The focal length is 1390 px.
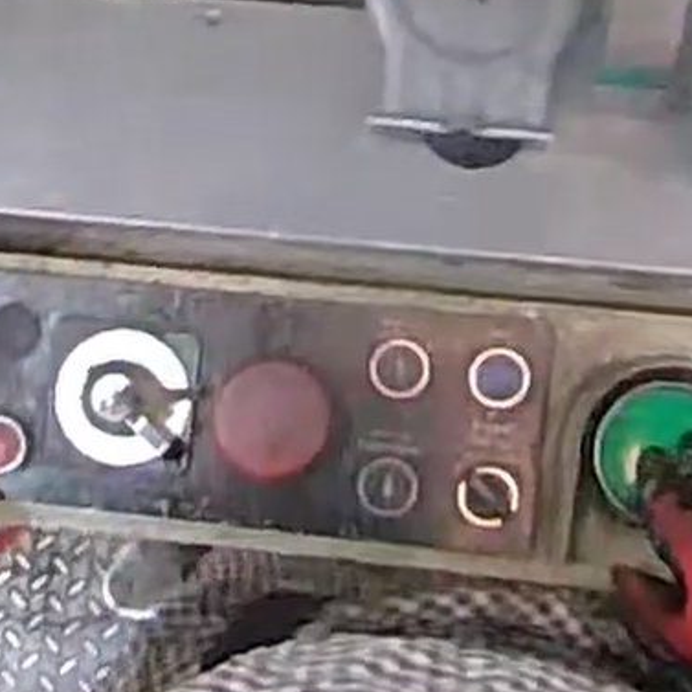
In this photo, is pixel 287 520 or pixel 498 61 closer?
pixel 498 61

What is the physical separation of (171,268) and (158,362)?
4.8 centimetres

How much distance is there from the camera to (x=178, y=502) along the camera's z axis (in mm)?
698

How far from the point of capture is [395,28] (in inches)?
25.29

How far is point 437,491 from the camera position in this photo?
2.256 feet

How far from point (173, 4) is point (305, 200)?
0.11 meters

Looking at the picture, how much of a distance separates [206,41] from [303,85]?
0.169 ft

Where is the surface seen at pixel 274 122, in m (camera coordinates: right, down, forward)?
(-0.035, -0.110, 0.680)

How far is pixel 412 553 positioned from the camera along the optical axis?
685mm

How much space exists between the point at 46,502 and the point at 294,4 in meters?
0.28

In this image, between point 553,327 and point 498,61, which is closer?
point 498,61

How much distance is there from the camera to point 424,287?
0.69m

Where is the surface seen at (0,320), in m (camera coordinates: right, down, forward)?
(-0.177, -0.013, 0.703)

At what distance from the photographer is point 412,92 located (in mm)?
635

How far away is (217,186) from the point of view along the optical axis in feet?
2.24

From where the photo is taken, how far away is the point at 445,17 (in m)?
0.64

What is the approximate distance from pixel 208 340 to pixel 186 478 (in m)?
0.07

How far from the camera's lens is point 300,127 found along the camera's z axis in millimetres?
680

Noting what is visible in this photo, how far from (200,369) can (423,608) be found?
0.20m

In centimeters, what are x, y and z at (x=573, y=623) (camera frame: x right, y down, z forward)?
(9.1, 11.2, 56.5)
